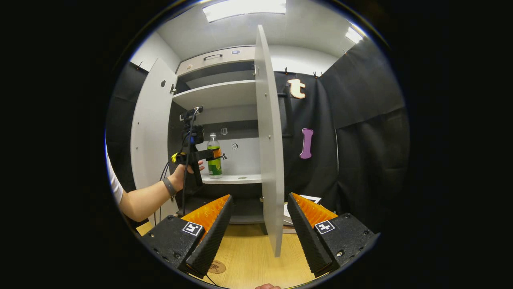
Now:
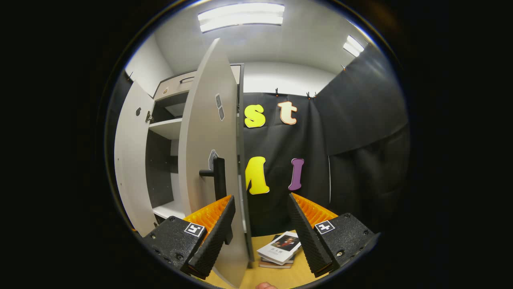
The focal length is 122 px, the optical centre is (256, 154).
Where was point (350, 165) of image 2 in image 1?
[355, 137]
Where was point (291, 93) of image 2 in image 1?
[300, 72]
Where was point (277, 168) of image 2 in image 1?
[289, 137]
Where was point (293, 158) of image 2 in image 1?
[303, 128]
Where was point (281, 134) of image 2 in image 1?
[292, 106]
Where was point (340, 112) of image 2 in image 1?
[344, 91]
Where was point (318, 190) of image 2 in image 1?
[327, 161]
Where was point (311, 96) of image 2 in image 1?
[317, 75]
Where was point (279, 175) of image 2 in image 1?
[291, 144]
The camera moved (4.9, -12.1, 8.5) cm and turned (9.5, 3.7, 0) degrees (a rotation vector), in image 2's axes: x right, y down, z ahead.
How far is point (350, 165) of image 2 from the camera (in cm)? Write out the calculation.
Match in image 1: (355, 137)
Lens distortion: too large to triangulate
Depth by eye ≈ 66.5 cm
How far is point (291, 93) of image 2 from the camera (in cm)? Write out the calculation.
Match in image 1: (300, 72)
Lens distortion: too large to triangulate
Depth by eye ≈ 95.2 cm
